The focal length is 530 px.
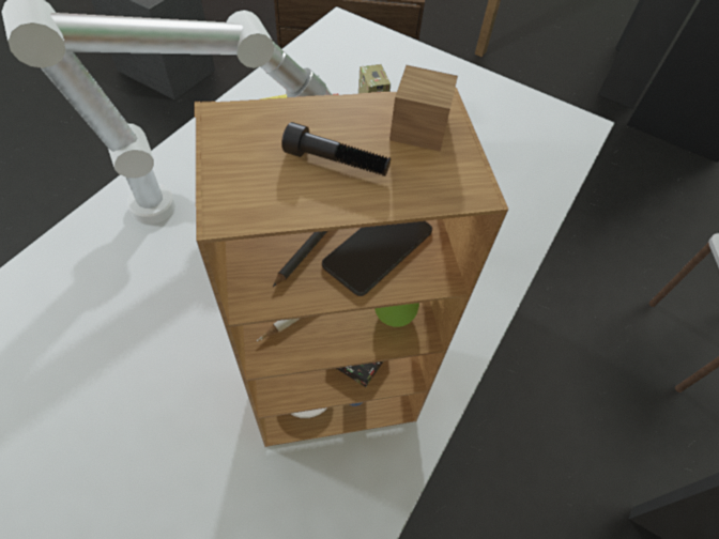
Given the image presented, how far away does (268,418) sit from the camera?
3.348 feet

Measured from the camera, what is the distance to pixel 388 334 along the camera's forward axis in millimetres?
782

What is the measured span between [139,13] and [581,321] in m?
2.366

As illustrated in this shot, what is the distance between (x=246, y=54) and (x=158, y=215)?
1.395 feet

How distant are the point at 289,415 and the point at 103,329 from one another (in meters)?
0.433

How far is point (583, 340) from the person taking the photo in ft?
6.906

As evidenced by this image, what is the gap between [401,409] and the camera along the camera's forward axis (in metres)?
1.044

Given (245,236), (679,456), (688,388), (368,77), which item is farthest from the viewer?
(688,388)

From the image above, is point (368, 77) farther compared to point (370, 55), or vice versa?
point (370, 55)

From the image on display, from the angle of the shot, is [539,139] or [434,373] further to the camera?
[539,139]

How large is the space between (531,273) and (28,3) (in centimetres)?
110.5

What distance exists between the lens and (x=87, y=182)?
243.4 centimetres

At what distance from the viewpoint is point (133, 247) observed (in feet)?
4.048

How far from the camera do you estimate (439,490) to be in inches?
69.25

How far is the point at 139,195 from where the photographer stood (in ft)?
3.997

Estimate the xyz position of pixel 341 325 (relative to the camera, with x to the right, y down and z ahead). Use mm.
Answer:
(-26, 83, 786)

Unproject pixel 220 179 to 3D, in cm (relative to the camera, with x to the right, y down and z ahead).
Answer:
(-13.2, -8.7, 51.3)
